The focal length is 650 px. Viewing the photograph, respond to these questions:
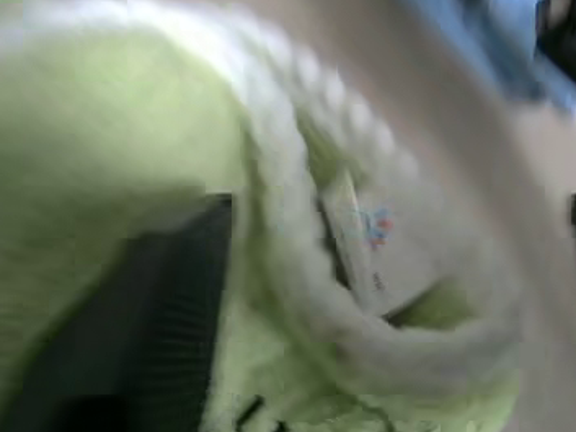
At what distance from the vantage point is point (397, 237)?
133 millimetres

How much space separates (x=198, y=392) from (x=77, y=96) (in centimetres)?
4.6

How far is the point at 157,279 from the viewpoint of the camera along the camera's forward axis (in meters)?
0.07

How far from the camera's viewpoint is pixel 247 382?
4.57 inches

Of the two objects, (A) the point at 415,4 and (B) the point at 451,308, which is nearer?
(B) the point at 451,308

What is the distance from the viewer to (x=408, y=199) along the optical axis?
13.8cm

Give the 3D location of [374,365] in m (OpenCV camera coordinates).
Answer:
(0.016, 0.027, 0.116)

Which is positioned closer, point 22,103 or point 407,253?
point 22,103

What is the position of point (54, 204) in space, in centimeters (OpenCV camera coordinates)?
(-3.4, -0.2, 9.8)

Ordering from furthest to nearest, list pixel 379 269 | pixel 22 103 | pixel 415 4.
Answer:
1. pixel 415 4
2. pixel 379 269
3. pixel 22 103

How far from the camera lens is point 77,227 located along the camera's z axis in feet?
0.32

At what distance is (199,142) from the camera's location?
115 millimetres

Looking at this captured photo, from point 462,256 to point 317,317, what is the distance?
0.126 feet

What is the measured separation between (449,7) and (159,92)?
0.20 metres

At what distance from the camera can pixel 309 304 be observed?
0.385 ft

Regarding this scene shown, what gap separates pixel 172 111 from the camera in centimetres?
10.9

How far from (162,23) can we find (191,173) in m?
0.03

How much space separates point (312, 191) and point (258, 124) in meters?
0.02

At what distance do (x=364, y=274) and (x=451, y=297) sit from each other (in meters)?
0.02

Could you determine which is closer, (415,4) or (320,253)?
(320,253)

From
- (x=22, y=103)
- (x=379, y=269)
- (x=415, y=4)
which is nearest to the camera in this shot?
(x=22, y=103)

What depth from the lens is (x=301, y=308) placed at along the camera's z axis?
0.11 metres

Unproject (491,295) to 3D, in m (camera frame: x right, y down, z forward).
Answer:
(0.042, 0.016, 0.131)
